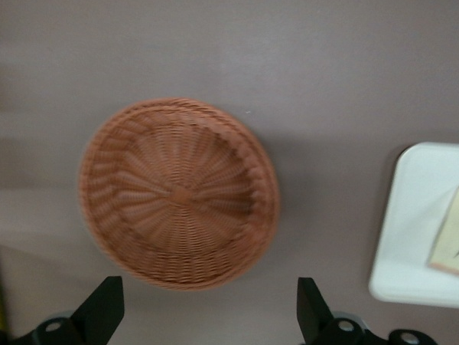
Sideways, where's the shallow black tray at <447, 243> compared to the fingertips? not in the image
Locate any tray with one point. <412, 228>
